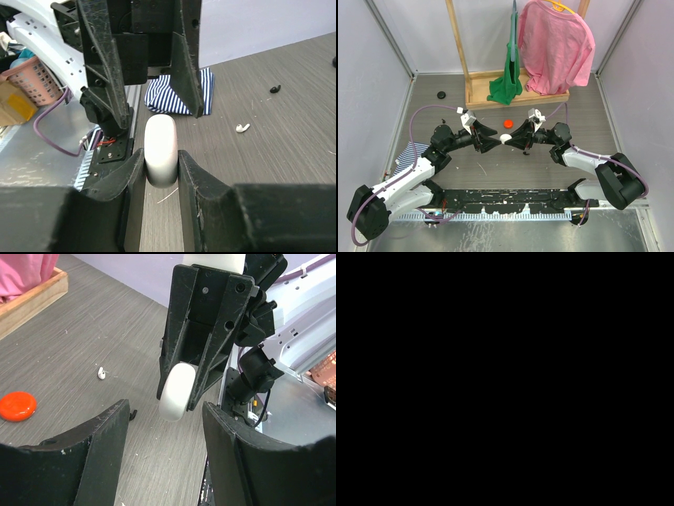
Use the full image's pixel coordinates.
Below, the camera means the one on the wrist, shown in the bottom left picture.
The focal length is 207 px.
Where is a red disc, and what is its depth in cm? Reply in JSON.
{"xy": [17, 405], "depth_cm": 31.3}
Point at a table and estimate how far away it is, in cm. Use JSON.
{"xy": [78, 332], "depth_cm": 48.1}
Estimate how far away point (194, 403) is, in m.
0.170
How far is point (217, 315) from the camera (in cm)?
20.1
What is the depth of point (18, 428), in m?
0.310
